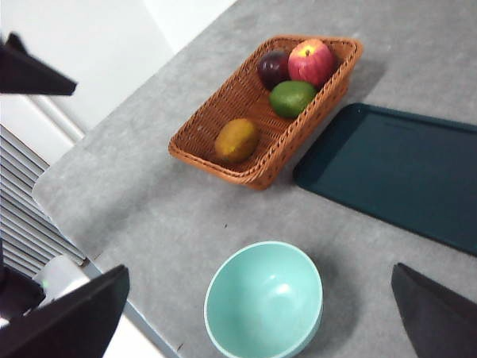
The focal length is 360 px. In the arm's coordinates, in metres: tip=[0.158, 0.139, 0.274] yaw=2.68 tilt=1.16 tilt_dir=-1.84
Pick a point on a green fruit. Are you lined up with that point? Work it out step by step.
Green fruit: at (293, 97)
Where the gripper would land if it went straight down: below the image
Offset right in the image ≈ -0.026 m
Offset up in the image ≈ 0.379 m
Image right, in the arm's axes = (cos(yaw), sin(yaw)) = (cos(2.68), sin(2.68)) = (-0.895, 0.445)
Image up, in the arm's axes = (-sin(yaw), cos(yaw)) = (-0.445, -0.895)
Move = offset right × image right + offset up × image up = -0.026 × (-0.895, 0.445) + 0.379 × (-0.445, -0.895) = (-0.145, -0.351) m
Target = tip + move = (0.158, 0.139) + (-0.145, -0.351) = (0.013, -0.212) m
Distance to move = √((-0.145)² + (-0.351)²) = 0.380 m
Lined up (within 0.02 m)? 0.380 ≥ 0.02, so no
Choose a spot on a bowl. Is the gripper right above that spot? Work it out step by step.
Bowl: at (263, 302)
Where the gripper would land if it went straight down: below the image
Offset right in the image ≈ -0.097 m
Offset up in the image ≈ 0.115 m
Image right, in the arm's axes = (cos(yaw), sin(yaw)) = (cos(2.68), sin(2.68)) = (-0.895, 0.445)
Image up, in the arm's axes = (-sin(yaw), cos(yaw)) = (-0.445, -0.895)
Move = offset right × image right + offset up × image up = -0.097 × (-0.895, 0.445) + 0.115 × (-0.445, -0.895) = (0.036, -0.146) m
Target = tip + move = (0.158, 0.139) + (0.036, -0.146) = (0.194, -0.007) m
Distance to move = √(0.036² + (-0.146)²) = 0.150 m
Lined up (within 0.02 m)? 0.150 ≥ 0.02, so no
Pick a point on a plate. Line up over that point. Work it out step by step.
Plate: at (413, 175)
Where the gripper would land if it went straight down: below the image
Offset right in the image ≈ 0.093 m
Offset up in the image ≈ 0.240 m
Image right, in the arm's axes = (cos(yaw), sin(yaw)) = (cos(2.68), sin(2.68)) = (-0.895, 0.445)
Image up, in the arm's axes = (-sin(yaw), cos(yaw)) = (-0.445, -0.895)
Move = offset right × image right + offset up × image up = 0.093 × (-0.895, 0.445) + 0.240 × (-0.445, -0.895) = (-0.190, -0.173) m
Target = tip + move = (0.158, 0.139) + (-0.190, -0.173) = (-0.032, -0.034) m
Distance to move = √((-0.190)² + (-0.173)²) = 0.257 m
Already lined up (within 0.02 m)? 0.257 ≥ 0.02, so no
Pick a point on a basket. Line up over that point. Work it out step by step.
Basket: at (262, 170)
Where the gripper would land if it went straight down: below the image
Offset right in the image ≈ -0.075 m
Offset up in the image ≈ 0.256 m
Image right, in the arm's axes = (cos(yaw), sin(yaw)) = (cos(2.68), sin(2.68)) = (-0.895, 0.445)
Image up, in the arm's axes = (-sin(yaw), cos(yaw)) = (-0.445, -0.895)
Move = offset right × image right + offset up × image up = -0.075 × (-0.895, 0.445) + 0.256 × (-0.445, -0.895) = (-0.047, -0.262) m
Target = tip + move = (0.158, 0.139) + (-0.047, -0.262) = (0.111, -0.123) m
Distance to move = √((-0.047)² + (-0.262)²) = 0.266 m
Already lined up (within 0.02 m)? 0.266 ≥ 0.02, so no
